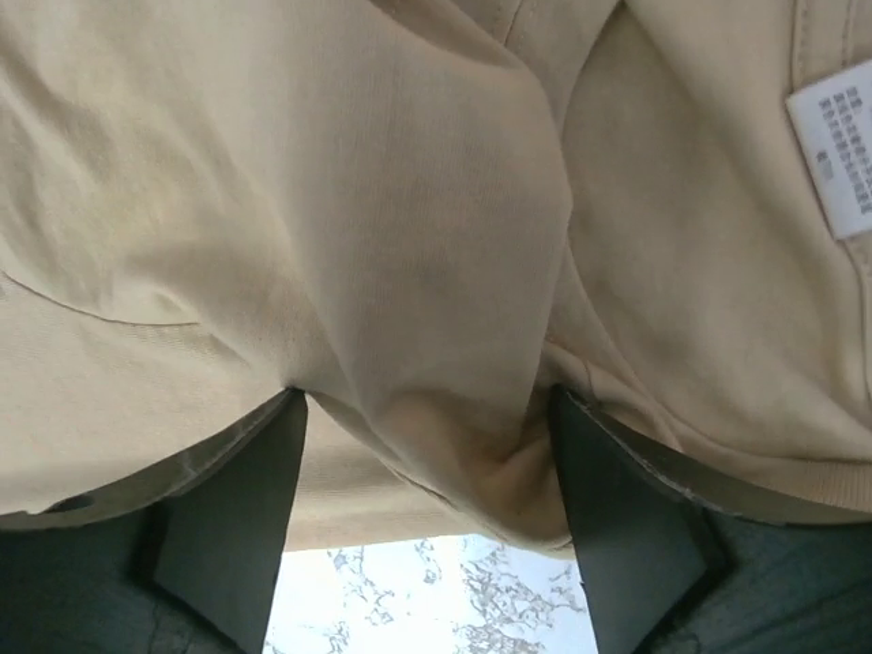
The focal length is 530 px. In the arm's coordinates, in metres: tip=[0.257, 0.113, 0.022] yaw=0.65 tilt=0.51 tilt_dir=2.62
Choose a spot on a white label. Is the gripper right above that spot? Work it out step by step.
White label: at (831, 112)
Where the gripper would land: (426, 402)
Error right in the picture ≈ 0.087 m
Error up in the picture ≈ 0.075 m
Picture right, in the arm's axes = (cos(yaw), sin(yaw)) = (cos(0.65), sin(0.65)) = (0.796, 0.605)
Picture up, in the arm's axes = (-sin(yaw), cos(yaw)) = (-0.605, 0.796)
Move = error right × picture right + error up × picture up = 0.087 × (0.796, 0.605) + 0.075 × (-0.605, 0.796) = (0.024, 0.112) m
Target = tip + move = (0.257, 0.113) + (0.024, 0.112) = (0.281, 0.225) m
Distance to move = √(0.024² + 0.112²) = 0.115 m
Lined up (within 0.02 m)? 0.115 ≥ 0.02, so no
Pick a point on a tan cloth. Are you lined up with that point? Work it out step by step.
Tan cloth: at (418, 211)
Where the gripper would land: (426, 402)
Error right in the picture ≈ 0.002 m
Error up in the picture ≈ 0.056 m
Picture right, in the arm's axes = (cos(yaw), sin(yaw)) = (cos(0.65), sin(0.65)) = (0.796, 0.605)
Picture up, in the arm's axes = (-sin(yaw), cos(yaw)) = (-0.605, 0.796)
Move = error right × picture right + error up × picture up = 0.002 × (0.796, 0.605) + 0.056 × (-0.605, 0.796) = (-0.032, 0.046) m
Target = tip + move = (0.257, 0.113) + (-0.032, 0.046) = (0.225, 0.159) m
Distance to move = √((-0.032)² + 0.046²) = 0.056 m
Lined up (within 0.02 m)? 0.056 ≥ 0.02, so no
